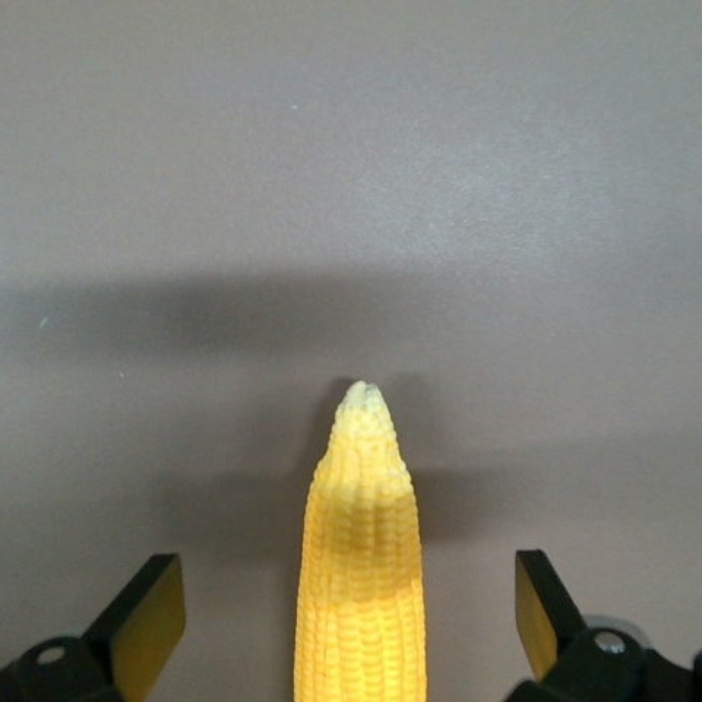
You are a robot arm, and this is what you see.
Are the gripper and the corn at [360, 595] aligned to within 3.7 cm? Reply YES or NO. YES
